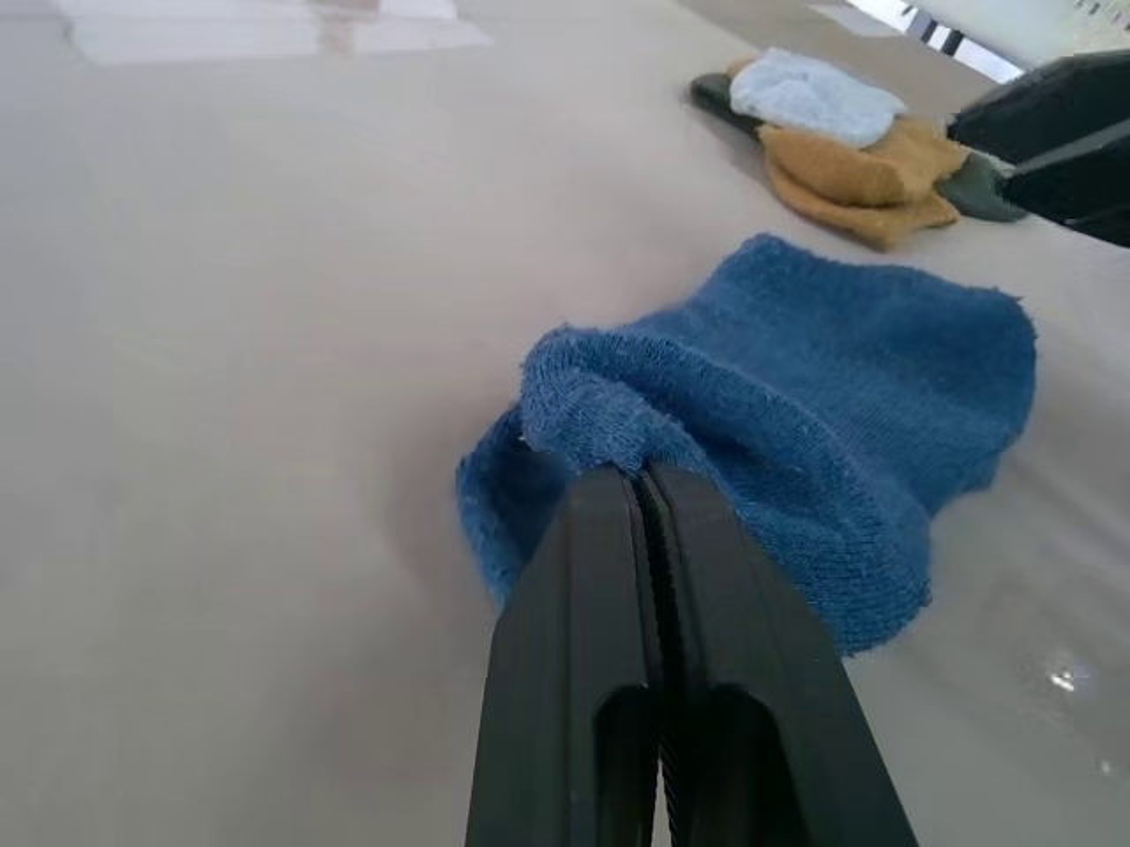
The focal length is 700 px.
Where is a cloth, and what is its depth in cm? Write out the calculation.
Pixel: (786, 89)
Edge pixels: (737, 75), (891, 119)
Size in pixels = sqrt((891 - 737)^2 + (119 - 75)^2) = 160 px
True size: about 7.8 cm
Distance = focal length * true size / size in pixels = 700 * 7.8 / 160 = 34.1 cm
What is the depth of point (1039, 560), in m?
0.177
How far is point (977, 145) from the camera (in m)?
0.187
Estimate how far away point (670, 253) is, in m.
0.233
